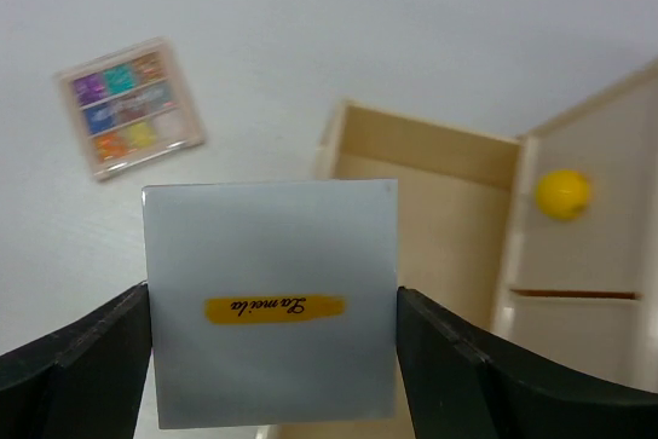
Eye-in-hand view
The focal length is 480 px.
From the camera's view, which of left or right makes the statement 'the white card @ [273, 234] lies to the ___ of the yellow knob' untrue?
right

If this photo were mirrored left-to-right, would the white card @ [273, 234] then appear to the left of the colourful palette?
yes

If a cloth is pulled across the picture starting from the right edge, which gets covered first: the colourful palette or the yellow knob?
the yellow knob

If the colourful palette and the white card @ [273, 234] swapped places, would the colourful palette end up closer to the camera than it is now?
yes

A helper must lay a rope straight from the camera to one object. Which requires the longest rope, the yellow knob or the colourful palette?
the colourful palette

